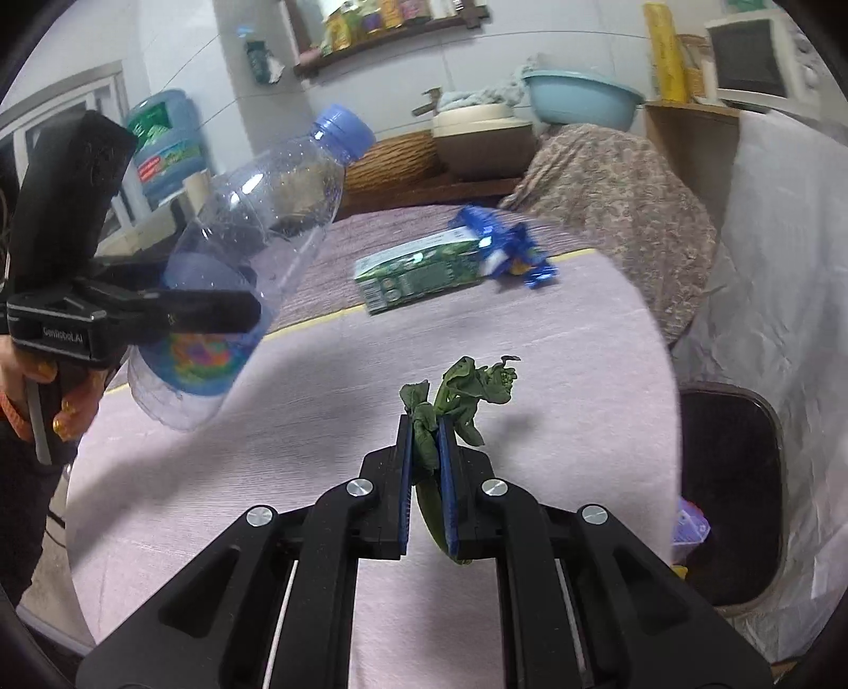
[request] A shout from the camera bounces off each object. Which of the blue wrapper or the wilted green leaf sends its echo back slower?
[reply] the blue wrapper
[request] When handing tools across in bottom-to-top image order, which of the wilted green leaf or the blue wrapper passes over first?
[reply] the wilted green leaf
[request] With only the camera's flash lighting them and equally reflective surfaces, which should I tell someone will look dimmer, the blue wrapper or the wilted green leaf?
[reply] the blue wrapper
